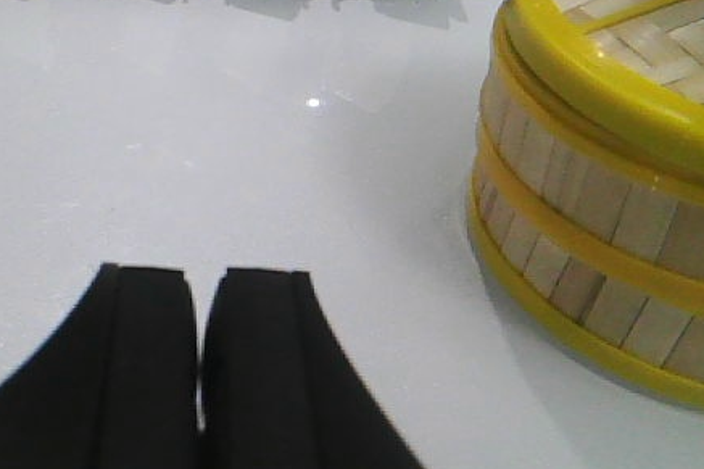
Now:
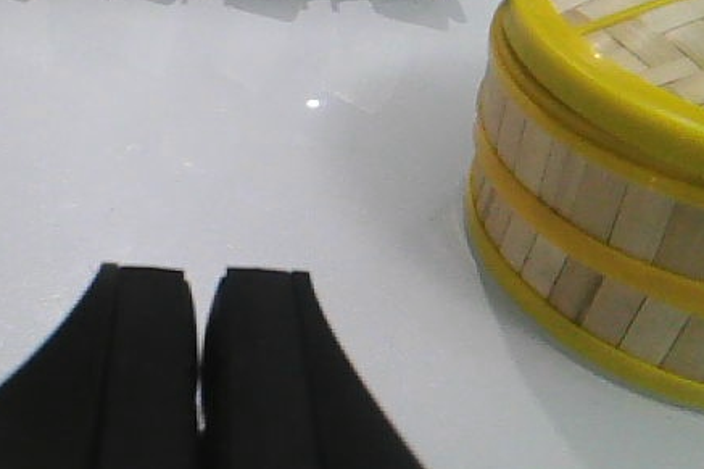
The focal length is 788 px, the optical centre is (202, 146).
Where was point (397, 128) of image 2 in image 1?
[398, 127]
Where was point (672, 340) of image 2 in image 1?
[674, 340]
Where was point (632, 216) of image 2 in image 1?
[634, 216]
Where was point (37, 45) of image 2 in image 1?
[38, 44]
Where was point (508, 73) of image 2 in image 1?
[510, 72]
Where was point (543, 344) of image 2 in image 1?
[545, 344]
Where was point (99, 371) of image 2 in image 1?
on the gripper
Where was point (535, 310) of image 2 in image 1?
[537, 310]
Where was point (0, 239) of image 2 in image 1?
[1, 238]
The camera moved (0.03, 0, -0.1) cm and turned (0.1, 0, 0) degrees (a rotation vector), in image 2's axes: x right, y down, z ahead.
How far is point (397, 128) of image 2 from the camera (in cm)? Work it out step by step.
Same point in image 1: (398, 127)
Lens distortion: small
Corrected for the turn = (398, 127) rotated by (-0.1, 0, 0) degrees = (398, 128)
Parallax in x = 398 - 397 = 1 px, too small to triangulate
Estimated depth ~ 52.1 cm
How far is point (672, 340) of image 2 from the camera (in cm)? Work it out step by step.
Same point in image 1: (674, 340)
Lens distortion: small
Corrected for the turn = (674, 340) rotated by (-0.1, 0, 0) degrees = (674, 341)
Parallax in x = 674 - 672 = 2 px, too small to triangulate
Estimated depth ~ 35.0 cm
